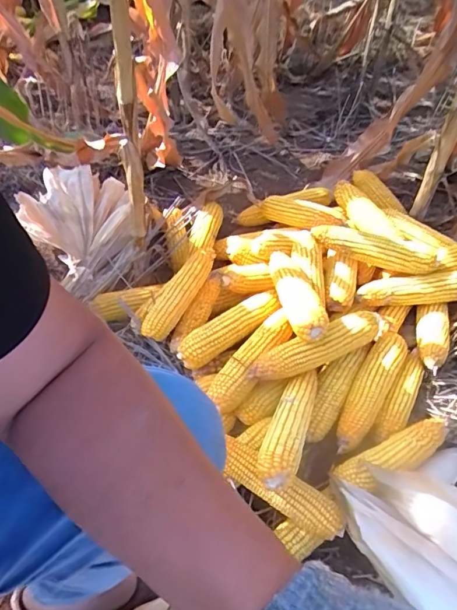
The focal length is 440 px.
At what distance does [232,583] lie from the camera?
218 millimetres

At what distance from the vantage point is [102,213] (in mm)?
901

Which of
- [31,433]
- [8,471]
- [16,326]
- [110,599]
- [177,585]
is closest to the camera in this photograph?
[177,585]

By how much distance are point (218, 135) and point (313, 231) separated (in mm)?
597

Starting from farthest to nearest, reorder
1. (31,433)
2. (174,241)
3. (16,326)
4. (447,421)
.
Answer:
1. (174,241)
2. (447,421)
3. (31,433)
4. (16,326)

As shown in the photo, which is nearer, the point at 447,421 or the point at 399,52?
the point at 447,421

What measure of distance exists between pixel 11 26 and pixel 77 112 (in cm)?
29.3

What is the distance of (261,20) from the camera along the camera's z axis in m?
1.208

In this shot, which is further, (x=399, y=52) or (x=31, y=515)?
(x=399, y=52)

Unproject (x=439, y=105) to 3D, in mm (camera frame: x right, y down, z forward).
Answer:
(652, -616, 1370)

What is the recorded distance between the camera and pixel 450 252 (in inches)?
33.25

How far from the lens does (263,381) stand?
72.9cm

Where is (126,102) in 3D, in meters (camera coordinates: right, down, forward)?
(-0.158, -0.313, 0.683)

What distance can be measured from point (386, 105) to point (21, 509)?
56.31 inches

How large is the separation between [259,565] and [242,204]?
0.914 metres

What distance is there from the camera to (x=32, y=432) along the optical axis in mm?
284

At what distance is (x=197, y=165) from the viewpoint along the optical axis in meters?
1.180

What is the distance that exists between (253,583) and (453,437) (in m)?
0.637

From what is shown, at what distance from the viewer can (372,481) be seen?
631 mm

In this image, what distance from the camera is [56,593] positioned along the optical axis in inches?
19.86

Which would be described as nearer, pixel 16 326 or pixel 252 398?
pixel 16 326

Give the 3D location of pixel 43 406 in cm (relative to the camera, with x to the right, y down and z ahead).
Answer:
(-11.9, 6.5, 28.4)

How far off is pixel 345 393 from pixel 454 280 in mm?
304
